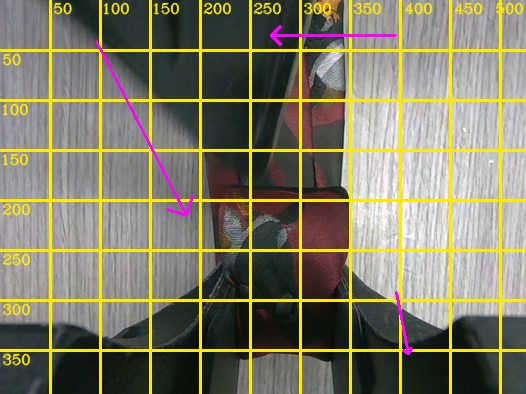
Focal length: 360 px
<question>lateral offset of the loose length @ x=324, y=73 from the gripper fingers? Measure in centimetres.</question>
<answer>1.7 cm right to line up with the loose length @ x=324, y=73.</answer>
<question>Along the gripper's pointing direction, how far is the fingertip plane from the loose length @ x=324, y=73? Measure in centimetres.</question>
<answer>The loose length @ x=324, y=73: 6.0 cm.</answer>
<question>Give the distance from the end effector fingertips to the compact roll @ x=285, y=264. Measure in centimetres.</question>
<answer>The fingertips are 3.9 cm from the compact roll @ x=285, y=264.</answer>
